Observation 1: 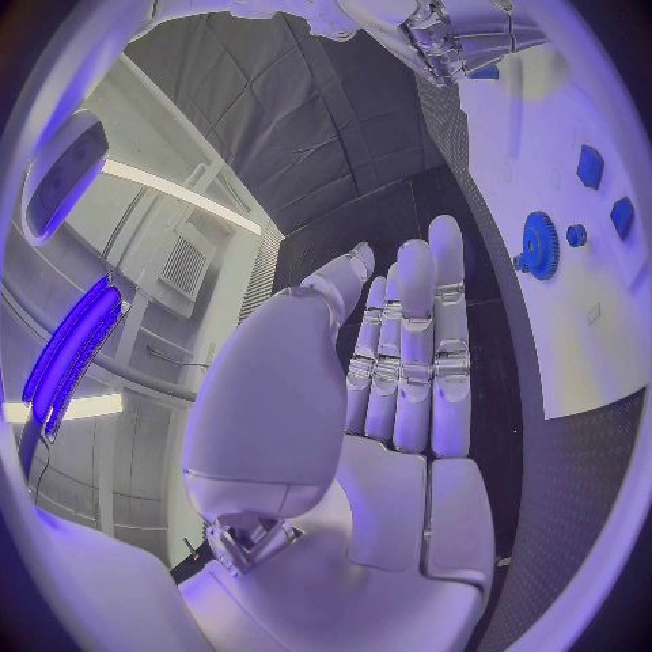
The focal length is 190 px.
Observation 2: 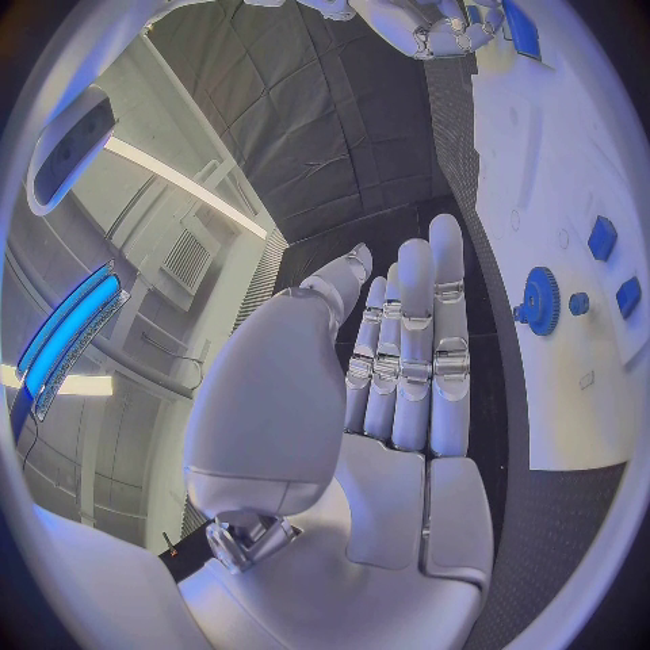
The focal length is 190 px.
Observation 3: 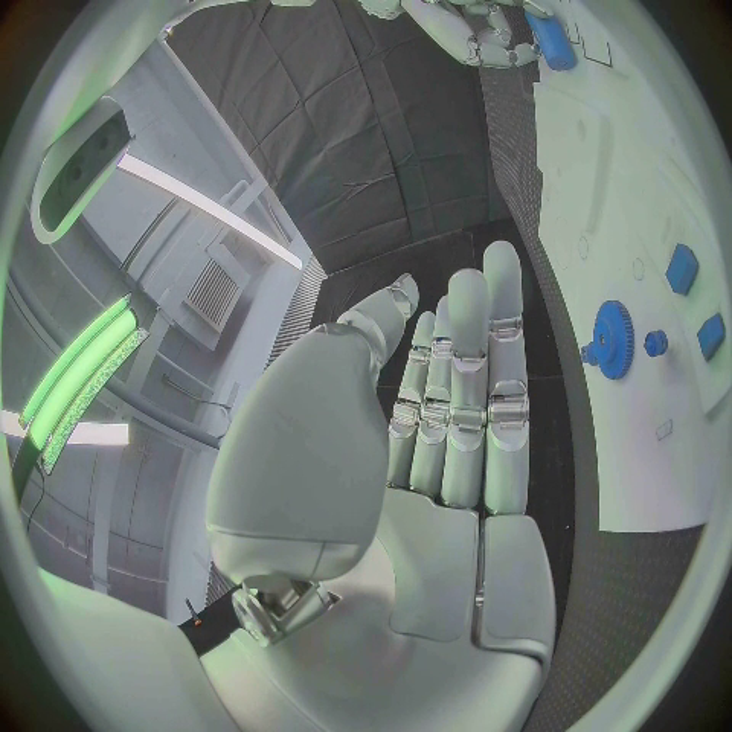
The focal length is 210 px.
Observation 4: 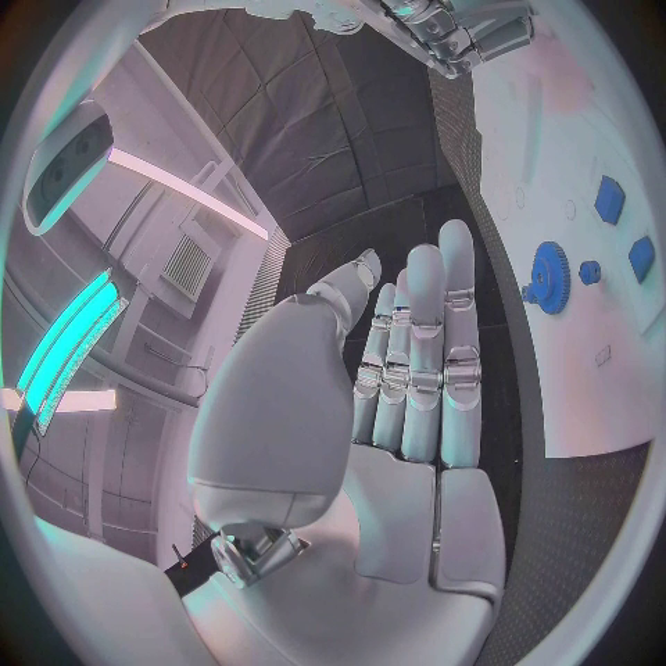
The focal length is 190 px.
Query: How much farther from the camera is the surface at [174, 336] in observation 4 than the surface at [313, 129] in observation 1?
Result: 781 mm
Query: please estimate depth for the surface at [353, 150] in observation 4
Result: 817 mm
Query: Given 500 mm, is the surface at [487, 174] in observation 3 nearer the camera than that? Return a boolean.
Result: False
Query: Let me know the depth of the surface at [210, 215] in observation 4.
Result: 1667 mm
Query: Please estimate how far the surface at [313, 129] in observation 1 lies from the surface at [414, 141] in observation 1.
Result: 548 mm
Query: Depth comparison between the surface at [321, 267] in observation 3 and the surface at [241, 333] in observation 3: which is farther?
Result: The surface at [241, 333] in observation 3
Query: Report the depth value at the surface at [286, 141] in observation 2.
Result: 827 mm
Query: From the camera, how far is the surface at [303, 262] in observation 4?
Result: 1160 mm
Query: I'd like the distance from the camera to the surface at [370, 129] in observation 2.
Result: 714 mm
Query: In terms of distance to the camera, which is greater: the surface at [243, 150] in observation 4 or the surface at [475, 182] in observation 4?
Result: The surface at [243, 150] in observation 4
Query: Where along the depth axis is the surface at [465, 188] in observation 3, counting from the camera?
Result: 794 mm
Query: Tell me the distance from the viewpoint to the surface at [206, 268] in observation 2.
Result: 1757 mm
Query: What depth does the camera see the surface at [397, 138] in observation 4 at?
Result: 724 mm
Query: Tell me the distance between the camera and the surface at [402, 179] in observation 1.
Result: 912 mm
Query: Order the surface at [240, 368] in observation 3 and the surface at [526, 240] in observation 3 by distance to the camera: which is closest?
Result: The surface at [526, 240] in observation 3
